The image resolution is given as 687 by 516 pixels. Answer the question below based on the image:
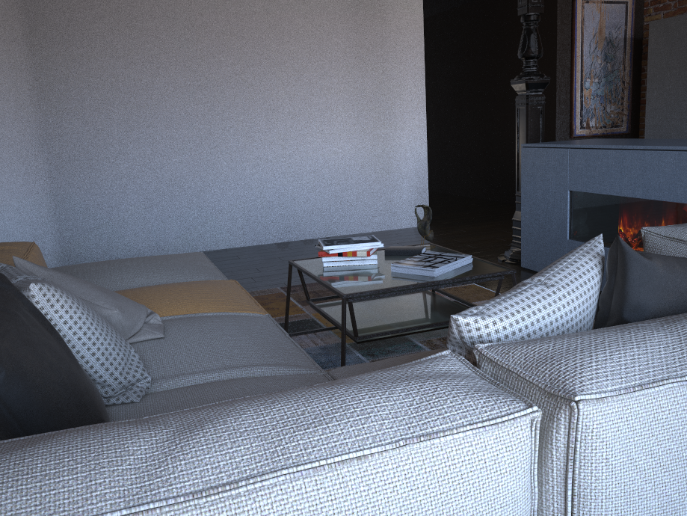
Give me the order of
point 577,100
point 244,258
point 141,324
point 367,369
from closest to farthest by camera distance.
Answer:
1. point 367,369
2. point 141,324
3. point 244,258
4. point 577,100

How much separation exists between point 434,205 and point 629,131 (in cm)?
232

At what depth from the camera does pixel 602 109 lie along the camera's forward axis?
7.01 meters

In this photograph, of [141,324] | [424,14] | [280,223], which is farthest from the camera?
[424,14]

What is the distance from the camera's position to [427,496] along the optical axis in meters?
0.82

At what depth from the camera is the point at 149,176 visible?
18.5 feet

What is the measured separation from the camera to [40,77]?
5233 mm

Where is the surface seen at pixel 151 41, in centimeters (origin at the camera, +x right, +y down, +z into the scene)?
(-156, -176, 546)

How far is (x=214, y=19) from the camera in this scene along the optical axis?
5594 millimetres

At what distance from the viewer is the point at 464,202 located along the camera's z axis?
27.1 ft

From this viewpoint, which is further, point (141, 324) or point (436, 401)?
point (141, 324)

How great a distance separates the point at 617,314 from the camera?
4.32 feet

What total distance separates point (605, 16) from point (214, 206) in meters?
4.46

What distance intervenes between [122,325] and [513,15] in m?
6.70

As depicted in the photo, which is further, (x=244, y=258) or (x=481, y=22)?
(x=481, y=22)

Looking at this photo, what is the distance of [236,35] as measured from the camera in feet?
18.6

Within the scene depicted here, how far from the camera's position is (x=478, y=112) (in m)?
8.31

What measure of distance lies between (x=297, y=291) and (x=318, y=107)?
94.3 inches

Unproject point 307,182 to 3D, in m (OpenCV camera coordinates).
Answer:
(-0.33, -0.69, 6.10)

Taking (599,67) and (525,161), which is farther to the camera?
(599,67)

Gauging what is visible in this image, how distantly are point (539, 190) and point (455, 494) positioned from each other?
11.9ft

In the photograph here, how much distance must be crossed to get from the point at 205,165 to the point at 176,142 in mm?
301

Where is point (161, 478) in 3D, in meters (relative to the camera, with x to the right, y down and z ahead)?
(-0.21, 0.25, 0.76)
